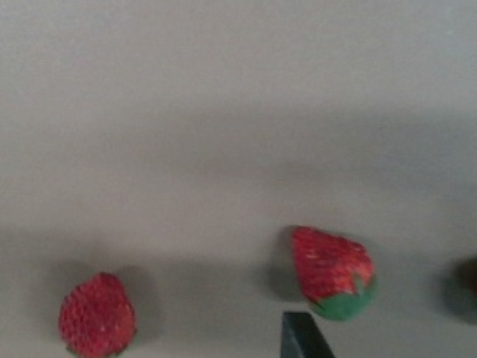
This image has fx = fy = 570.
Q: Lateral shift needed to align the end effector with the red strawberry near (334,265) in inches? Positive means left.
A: -3.1
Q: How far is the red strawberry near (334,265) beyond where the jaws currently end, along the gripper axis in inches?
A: 2.1
